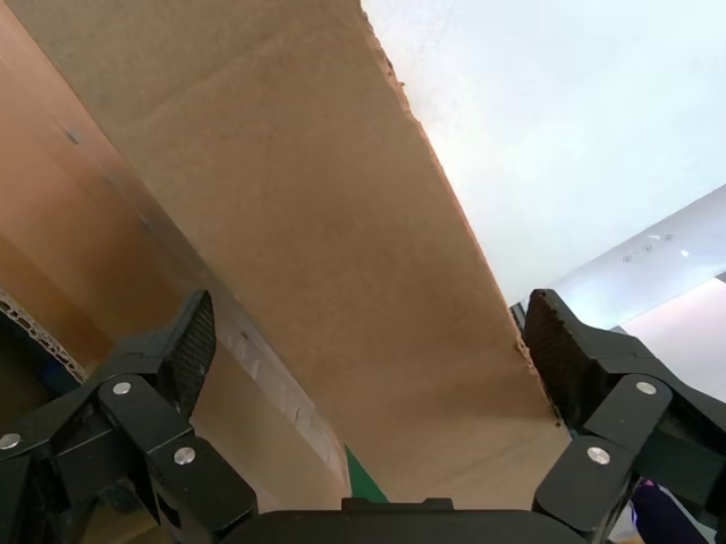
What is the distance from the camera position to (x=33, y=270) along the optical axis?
0.148 meters

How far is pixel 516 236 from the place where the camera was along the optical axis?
40.0 centimetres

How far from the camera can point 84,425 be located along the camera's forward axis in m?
0.099

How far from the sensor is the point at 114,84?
0.323 feet

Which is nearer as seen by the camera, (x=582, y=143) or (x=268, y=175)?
(x=268, y=175)

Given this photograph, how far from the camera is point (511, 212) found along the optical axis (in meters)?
0.387

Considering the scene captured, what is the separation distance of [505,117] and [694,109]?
140mm

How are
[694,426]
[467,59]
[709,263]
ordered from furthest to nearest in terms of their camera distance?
[709,263] → [467,59] → [694,426]

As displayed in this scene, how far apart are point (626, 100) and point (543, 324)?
275 millimetres

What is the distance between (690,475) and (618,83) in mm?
313

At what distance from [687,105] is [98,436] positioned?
41.5 cm

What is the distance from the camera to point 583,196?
39.0 centimetres

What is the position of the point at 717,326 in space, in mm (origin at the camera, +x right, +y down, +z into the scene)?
(616, 97, 896)

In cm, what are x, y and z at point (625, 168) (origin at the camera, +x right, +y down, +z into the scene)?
(19.6, -7.8, 38.2)

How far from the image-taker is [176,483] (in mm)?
79

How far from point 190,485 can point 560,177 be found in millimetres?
361

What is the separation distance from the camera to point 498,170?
0.364 meters

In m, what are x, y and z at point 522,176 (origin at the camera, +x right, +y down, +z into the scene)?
(0.116, -0.070, 0.371)

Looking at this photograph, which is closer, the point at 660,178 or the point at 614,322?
the point at 660,178

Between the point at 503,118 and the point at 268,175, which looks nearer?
the point at 268,175

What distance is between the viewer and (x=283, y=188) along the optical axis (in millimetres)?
111

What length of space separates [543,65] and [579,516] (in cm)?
31.7

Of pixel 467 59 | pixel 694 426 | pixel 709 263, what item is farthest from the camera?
pixel 709 263
